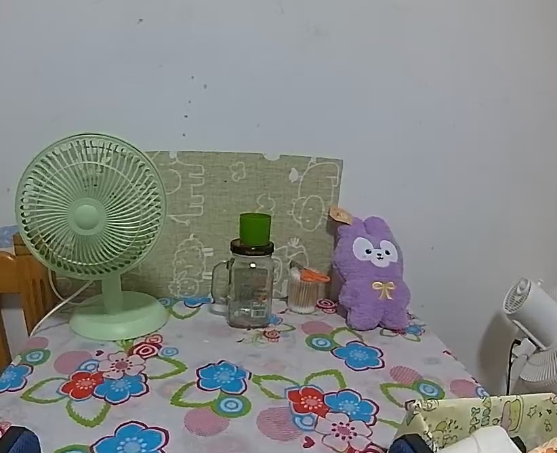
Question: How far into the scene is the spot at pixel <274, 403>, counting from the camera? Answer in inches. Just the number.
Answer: 19.2

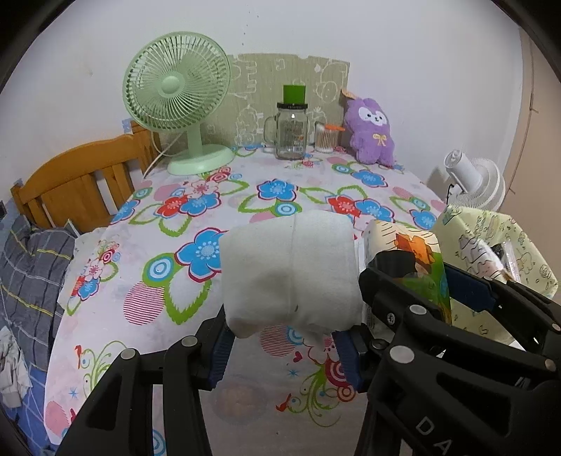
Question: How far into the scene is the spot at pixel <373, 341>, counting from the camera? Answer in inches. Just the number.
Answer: 2.8

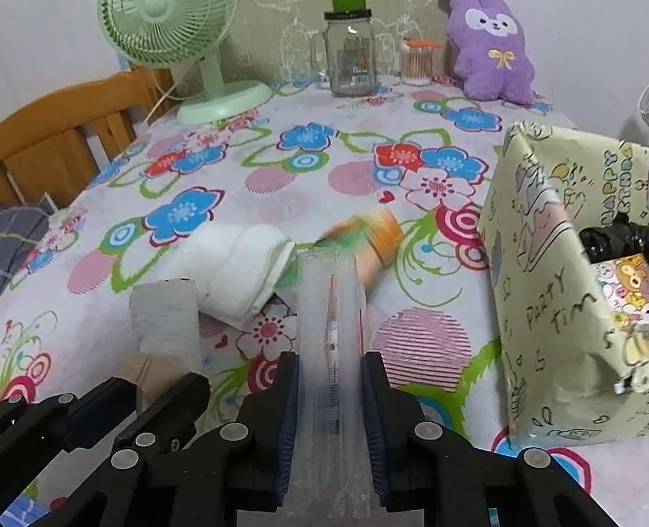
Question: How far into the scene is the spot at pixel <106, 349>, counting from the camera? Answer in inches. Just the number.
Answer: 8.6

